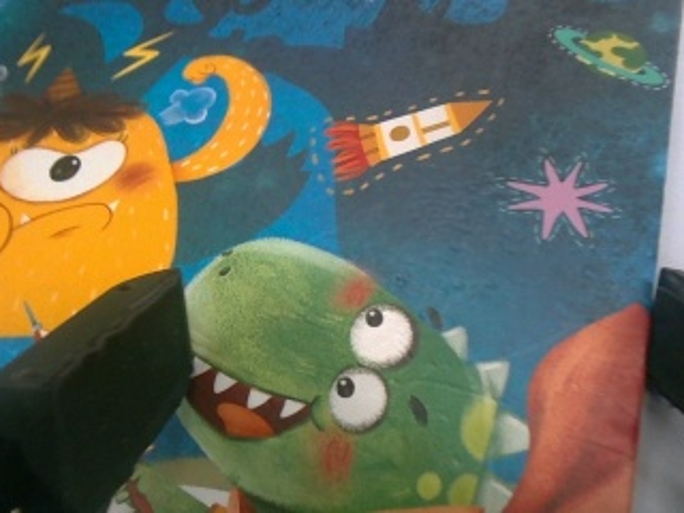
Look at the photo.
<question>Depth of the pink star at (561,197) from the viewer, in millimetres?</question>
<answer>93</answer>
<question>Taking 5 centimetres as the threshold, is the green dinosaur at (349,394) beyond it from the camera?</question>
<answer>Yes</answer>
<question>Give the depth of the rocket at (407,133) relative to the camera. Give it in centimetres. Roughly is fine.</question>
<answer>10</answer>
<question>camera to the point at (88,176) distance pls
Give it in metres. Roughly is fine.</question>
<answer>0.11</answer>
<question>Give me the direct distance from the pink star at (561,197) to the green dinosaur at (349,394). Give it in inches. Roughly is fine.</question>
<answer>2</answer>
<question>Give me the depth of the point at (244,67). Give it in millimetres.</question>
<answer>125</answer>
